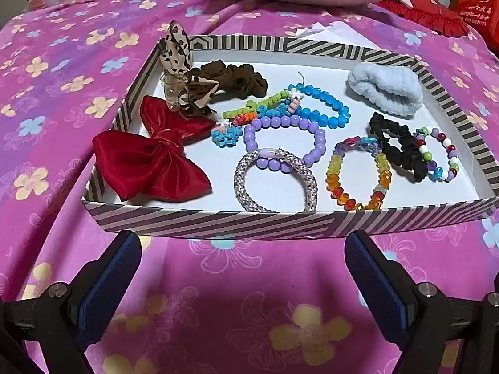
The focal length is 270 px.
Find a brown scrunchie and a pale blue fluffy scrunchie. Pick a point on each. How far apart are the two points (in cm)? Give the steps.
Brown scrunchie: pixel (244, 82), depth: about 25.1 cm
Pale blue fluffy scrunchie: pixel (390, 87), depth: about 24.8 cm
Gap in the image plane: about 15.1 cm
Depth gap = 25.1 - 24.8 = 0.3 cm
Total distance = sqrt(gap in the image plane^2 + depth gap^2) = sqrt(15.1^2 + 0.3^2) = 15.1 cm
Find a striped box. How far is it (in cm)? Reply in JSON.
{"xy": [148, 220], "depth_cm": 14.8}
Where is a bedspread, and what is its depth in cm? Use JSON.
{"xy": [222, 333], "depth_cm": 12.9}
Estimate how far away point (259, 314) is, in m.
0.138
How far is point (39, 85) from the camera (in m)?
0.294
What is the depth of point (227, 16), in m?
0.430
